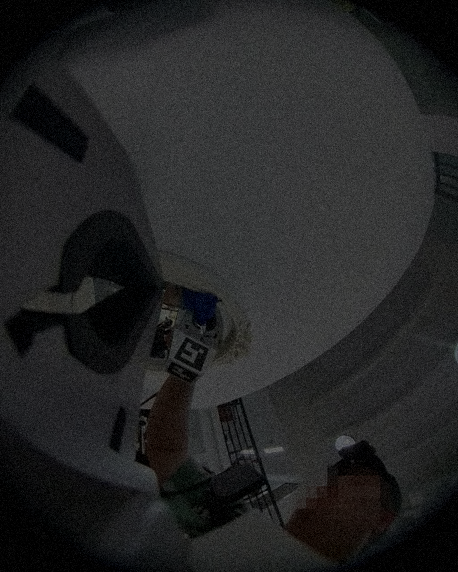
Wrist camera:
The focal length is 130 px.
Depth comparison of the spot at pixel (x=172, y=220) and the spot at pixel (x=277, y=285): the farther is the spot at pixel (x=277, y=285).
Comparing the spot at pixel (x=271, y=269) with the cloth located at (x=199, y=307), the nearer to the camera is the cloth located at (x=199, y=307).
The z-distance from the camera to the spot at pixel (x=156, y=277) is 0.096 meters.
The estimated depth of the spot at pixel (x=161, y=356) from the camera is 0.504 meters.
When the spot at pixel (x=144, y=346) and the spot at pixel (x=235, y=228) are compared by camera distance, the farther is the spot at pixel (x=235, y=228).
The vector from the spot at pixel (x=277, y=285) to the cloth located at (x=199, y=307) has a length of 0.257 meters.
